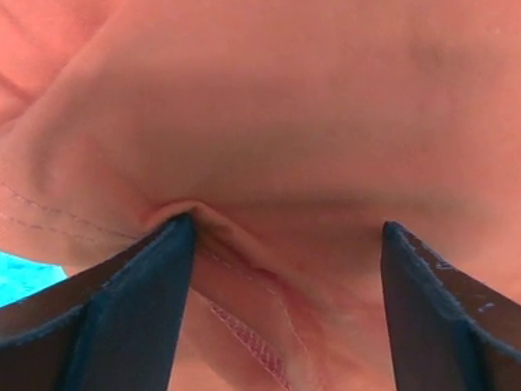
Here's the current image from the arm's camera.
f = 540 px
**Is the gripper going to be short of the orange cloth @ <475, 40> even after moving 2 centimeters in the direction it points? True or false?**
true

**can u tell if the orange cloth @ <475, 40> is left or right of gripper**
right

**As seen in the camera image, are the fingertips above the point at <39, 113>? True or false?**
false

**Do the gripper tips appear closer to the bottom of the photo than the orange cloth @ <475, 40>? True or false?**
true

